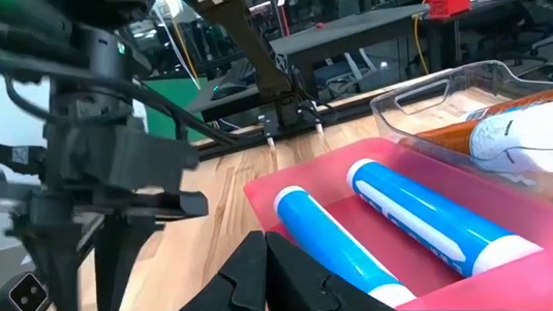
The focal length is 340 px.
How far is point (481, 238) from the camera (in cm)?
23.4
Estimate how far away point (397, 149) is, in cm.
38.4
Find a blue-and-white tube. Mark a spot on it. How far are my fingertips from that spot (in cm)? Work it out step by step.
Where the fingertips would meet: at (268, 243), depth ~ 10.9 cm
Blue-and-white tube: at (472, 243), depth ~ 23.6 cm
Ahead = object depth - fingertip depth = 23.6 - 10.9 = 12.7 cm
Right of the fingertips ~ 15.8 cm
Down from the fingertips ~ 2.2 cm
Total distance = sqrt(ahead**2 + right**2 + down**2) = sqrt(12.7**2 + 15.8**2 + 2.2**2) = 20.4 cm
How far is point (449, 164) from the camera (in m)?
0.306
